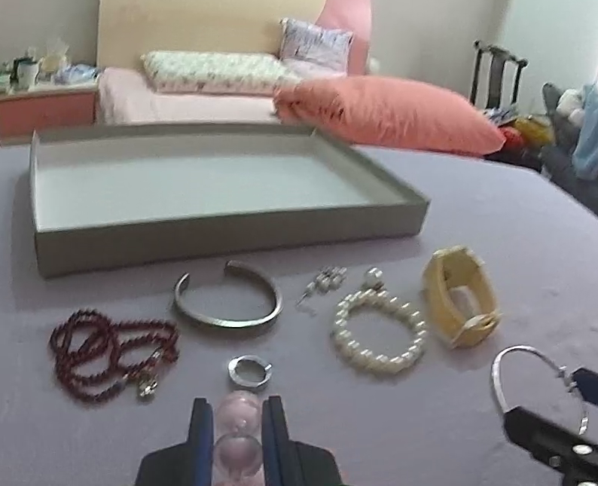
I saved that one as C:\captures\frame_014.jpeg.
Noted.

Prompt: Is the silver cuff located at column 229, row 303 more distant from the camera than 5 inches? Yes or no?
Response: Yes.

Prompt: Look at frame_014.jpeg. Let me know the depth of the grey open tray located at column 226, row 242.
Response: 12.8 inches.

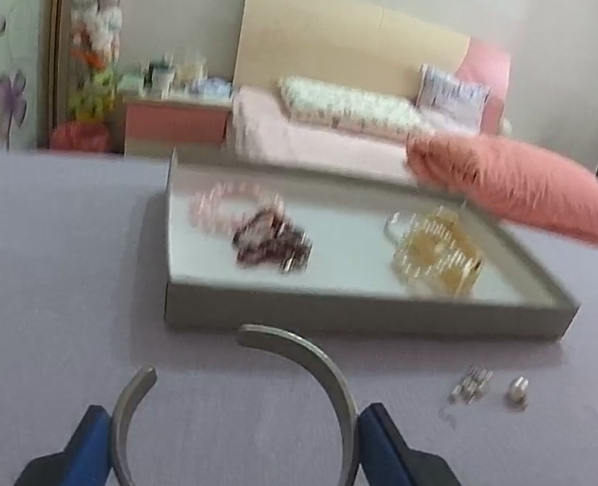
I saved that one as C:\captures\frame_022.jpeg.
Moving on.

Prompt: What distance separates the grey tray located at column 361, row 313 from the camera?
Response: 11.0 inches.

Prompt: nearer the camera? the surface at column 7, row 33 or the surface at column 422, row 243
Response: The surface at column 422, row 243.

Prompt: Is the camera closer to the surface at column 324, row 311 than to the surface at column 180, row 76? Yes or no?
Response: Yes.

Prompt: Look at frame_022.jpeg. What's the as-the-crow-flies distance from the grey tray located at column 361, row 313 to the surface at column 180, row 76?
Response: 77.8 inches.

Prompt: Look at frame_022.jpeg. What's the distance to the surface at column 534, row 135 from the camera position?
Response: 104.2 inches.

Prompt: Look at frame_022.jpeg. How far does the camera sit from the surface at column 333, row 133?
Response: 72.5 inches.

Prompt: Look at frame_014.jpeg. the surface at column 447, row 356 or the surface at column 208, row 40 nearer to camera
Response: The surface at column 447, row 356.

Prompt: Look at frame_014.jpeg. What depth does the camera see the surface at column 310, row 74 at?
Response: 85.9 inches.

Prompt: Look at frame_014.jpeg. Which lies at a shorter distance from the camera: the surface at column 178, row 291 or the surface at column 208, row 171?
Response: The surface at column 178, row 291.

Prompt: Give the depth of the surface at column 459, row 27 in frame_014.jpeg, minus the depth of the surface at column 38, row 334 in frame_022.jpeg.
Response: 104.4 inches.

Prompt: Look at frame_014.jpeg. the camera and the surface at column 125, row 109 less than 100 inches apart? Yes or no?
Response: Yes.

